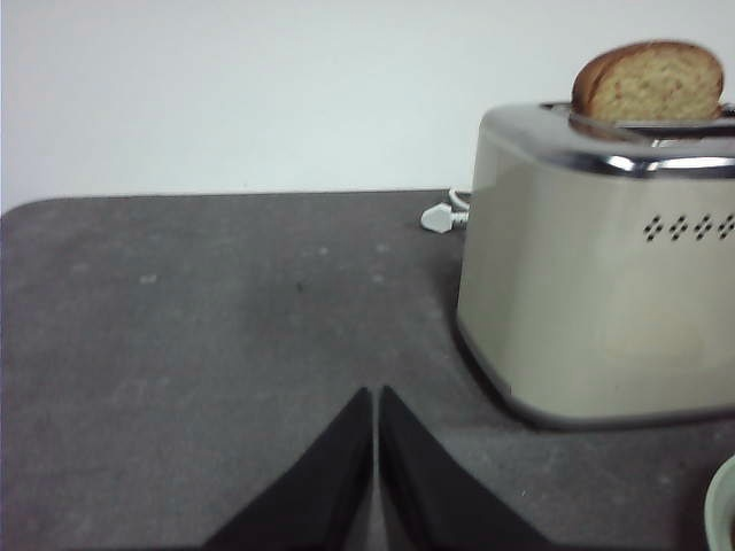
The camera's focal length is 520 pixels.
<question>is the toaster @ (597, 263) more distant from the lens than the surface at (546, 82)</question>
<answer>Nope</answer>
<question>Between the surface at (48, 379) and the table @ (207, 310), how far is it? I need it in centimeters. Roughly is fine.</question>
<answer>About 13 centimeters.</answer>
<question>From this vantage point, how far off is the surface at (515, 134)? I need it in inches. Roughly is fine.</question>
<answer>The surface at (515, 134) sits about 12 inches away.</answer>
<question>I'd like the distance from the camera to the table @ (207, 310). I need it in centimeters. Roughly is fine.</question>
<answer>Estimated at 46 centimeters.</answer>
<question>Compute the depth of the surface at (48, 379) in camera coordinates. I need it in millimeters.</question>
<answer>Somewhere near 370 millimeters.</answer>
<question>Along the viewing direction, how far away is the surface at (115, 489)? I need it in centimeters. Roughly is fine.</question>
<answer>Depth: 29 centimeters.</answer>
